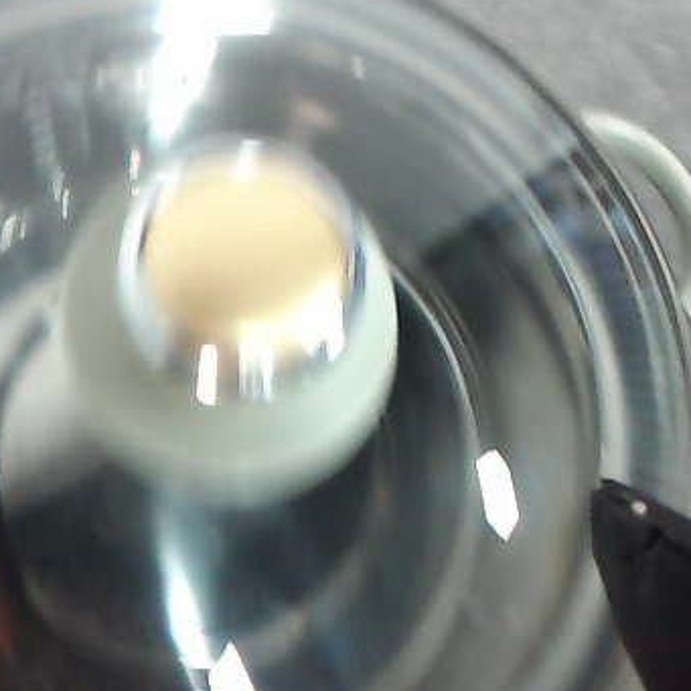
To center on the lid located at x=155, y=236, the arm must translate left.
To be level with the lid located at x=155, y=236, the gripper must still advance 2.2 in.
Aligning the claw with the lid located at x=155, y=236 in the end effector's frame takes 1.0 in to the left and 1.1 in up.
